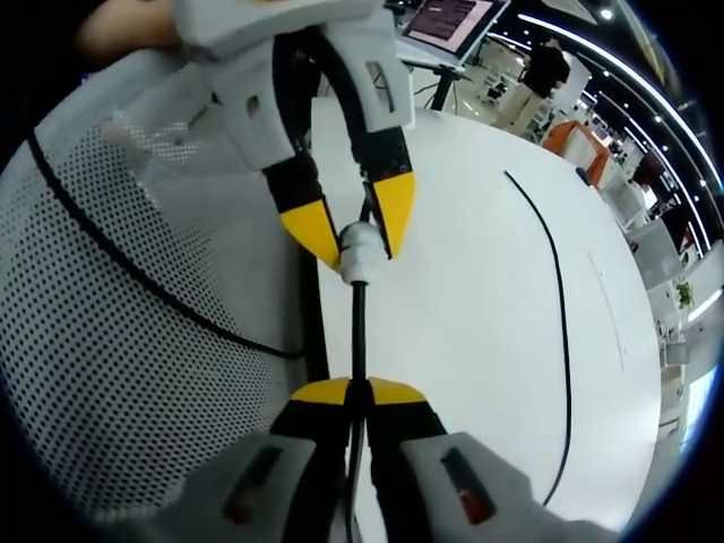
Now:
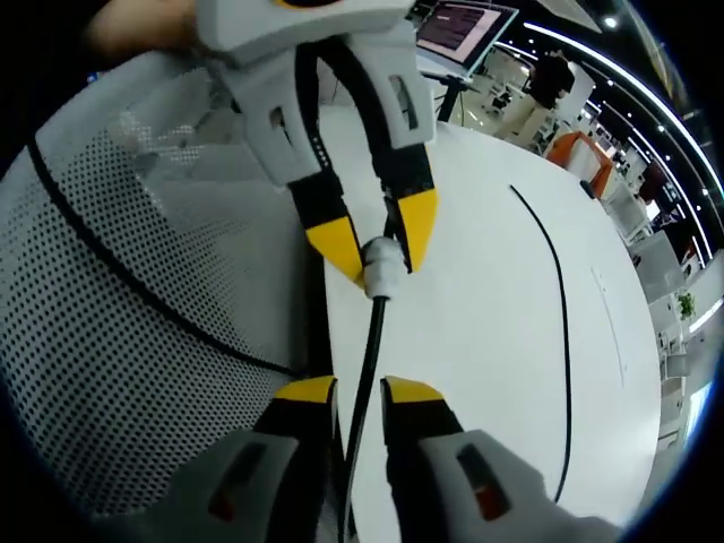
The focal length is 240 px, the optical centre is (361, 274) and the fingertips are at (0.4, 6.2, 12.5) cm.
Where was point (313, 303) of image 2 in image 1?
[301, 290]
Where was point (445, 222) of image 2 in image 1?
[434, 208]
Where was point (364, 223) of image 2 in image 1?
[348, 211]
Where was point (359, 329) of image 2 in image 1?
[346, 315]
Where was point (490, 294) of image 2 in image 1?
[482, 280]
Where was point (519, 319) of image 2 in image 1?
[514, 304]
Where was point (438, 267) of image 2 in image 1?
[424, 254]
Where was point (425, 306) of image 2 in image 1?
[410, 293]
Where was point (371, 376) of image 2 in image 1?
[362, 367]
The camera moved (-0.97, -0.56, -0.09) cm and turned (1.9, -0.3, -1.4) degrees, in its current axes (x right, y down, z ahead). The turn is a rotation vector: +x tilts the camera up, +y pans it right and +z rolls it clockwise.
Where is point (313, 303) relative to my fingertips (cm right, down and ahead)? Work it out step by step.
In image 1: (301, 290)
Lens distortion: small
Corrected for the turn = (301, 290) rotated by (-1.9, 0.3, 1.4) degrees = (302, 297)
Parallax in x = 302 − 313 = -11 px
Pixels from centre = 302 − 361 = -59 px
Depth = (focal length × move right − pixels from centre × move ahead) / parallax = (240 × (-0.97) − (-59) × (-0.09)) / (-11) = (-232.8 − 5.31) / (-11) = -238.11 / (-11) = 21.6 cm
Right of the camera = (x − centre x) × depth / focal length = (313 − 361) × 21.6 / 240 = -4.3 cm
Down from the camera = (y − centre y) × depth / focal length = (303 − 274) × 21.6 / 240 = 2.6 cm
From the fingertips = (right, down, depth) − fingertips = (-4.3, 2.6, 21.6) − (0.4, 6.2, 12.5) = (-4.7, -3.6, 9.1) cm
Would closing now pinch that exact spot? no
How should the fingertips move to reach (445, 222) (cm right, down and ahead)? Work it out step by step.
In image 1: (434, 208)
Lens distortion: small
Corrected for the turn = (434, 208) rotated by (-1.9, 0.3, 1.4) degrees = (436, 218)
Parallax in x = 436 − 445 = -9 px, too small to triangulate
Depth by eye ≈ 30.5 cm
Right of the camera ≈ 11.2 cm
Down from the camera ≈ -7.0 cm
From the fingertips = (right, down, depth) − fingertips = (11.2, -7.0, 30.5) − (0.4, 6.2, 12.5) = (10.8, -13.2, 18.0) cm
Would closing now pinch that exact spot? no
